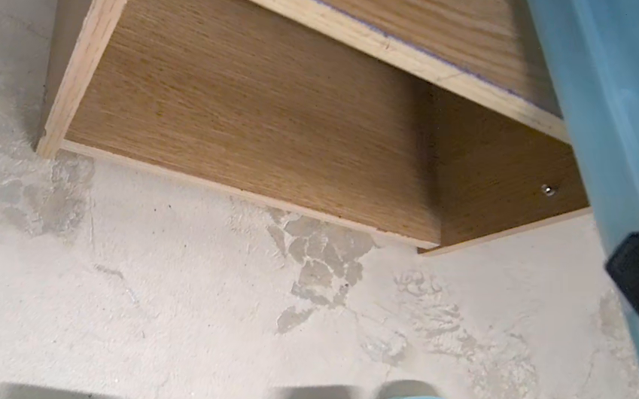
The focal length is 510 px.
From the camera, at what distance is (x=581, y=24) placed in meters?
0.238

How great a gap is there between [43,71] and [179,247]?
5.08 inches

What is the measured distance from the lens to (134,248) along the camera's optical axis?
0.289 meters

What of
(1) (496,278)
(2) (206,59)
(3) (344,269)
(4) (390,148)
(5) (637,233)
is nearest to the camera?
(5) (637,233)

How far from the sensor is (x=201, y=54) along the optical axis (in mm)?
334

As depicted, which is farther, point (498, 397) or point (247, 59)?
point (498, 397)

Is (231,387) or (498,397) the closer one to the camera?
(231,387)

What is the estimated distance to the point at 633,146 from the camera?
223 mm

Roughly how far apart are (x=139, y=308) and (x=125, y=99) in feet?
0.380

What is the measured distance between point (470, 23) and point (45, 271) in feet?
0.752

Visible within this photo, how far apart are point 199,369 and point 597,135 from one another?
0.716 feet

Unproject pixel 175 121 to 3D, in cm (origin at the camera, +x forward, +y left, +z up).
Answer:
(30.7, 8.9, 4.5)

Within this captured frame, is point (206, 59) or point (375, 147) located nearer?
point (206, 59)

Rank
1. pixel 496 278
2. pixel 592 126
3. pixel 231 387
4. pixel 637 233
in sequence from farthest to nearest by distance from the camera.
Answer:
pixel 496 278
pixel 231 387
pixel 592 126
pixel 637 233

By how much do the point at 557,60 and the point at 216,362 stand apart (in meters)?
0.219

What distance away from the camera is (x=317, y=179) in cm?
36.7

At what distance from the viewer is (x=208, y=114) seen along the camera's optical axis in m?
0.323

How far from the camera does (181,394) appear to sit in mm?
281

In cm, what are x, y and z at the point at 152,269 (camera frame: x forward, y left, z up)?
(29.3, 10.2, -3.9)

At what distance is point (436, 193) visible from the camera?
442mm

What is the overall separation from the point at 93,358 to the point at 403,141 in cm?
28.4

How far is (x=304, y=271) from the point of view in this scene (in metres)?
0.365

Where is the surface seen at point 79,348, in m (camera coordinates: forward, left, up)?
(0.251, 0.132, -0.076)
